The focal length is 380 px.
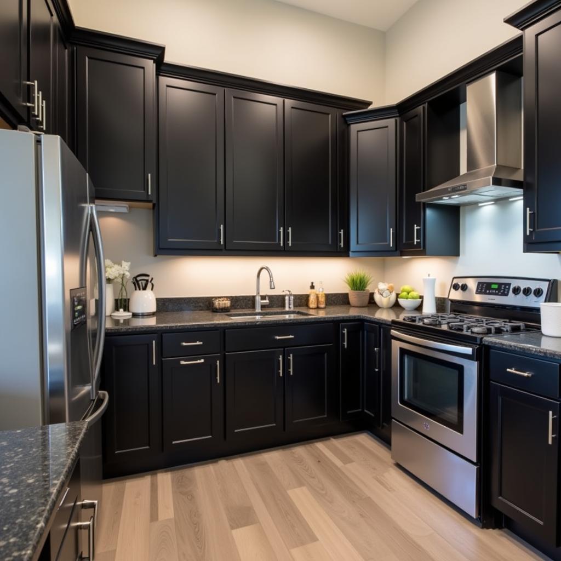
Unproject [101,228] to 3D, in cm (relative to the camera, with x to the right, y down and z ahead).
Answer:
(-135, -39, 283)

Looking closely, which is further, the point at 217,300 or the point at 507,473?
the point at 217,300

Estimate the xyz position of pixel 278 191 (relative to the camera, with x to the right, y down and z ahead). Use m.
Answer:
(-0.02, -0.71, 3.01)

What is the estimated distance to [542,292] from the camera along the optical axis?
2.24 metres

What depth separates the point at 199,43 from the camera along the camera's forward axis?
308 centimetres

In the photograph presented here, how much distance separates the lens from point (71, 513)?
822mm

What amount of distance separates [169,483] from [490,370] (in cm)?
194

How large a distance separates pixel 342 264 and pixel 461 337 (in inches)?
67.8

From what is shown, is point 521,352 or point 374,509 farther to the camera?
point 374,509

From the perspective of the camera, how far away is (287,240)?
3055mm

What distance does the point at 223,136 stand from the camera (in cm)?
283

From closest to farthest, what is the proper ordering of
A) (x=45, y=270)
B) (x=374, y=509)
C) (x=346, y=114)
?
1. (x=45, y=270)
2. (x=374, y=509)
3. (x=346, y=114)

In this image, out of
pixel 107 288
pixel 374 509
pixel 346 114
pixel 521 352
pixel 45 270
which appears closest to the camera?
pixel 45 270

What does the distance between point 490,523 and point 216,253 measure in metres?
2.31

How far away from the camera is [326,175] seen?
317 centimetres

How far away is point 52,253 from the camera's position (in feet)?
4.27

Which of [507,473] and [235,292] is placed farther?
[235,292]

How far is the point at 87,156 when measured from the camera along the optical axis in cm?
243

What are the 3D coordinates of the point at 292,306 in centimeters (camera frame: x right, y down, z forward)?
(10, 23, 329)

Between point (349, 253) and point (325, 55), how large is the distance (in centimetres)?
192

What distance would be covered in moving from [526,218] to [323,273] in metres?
1.77

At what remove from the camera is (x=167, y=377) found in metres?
2.41

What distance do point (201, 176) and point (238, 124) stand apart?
499mm
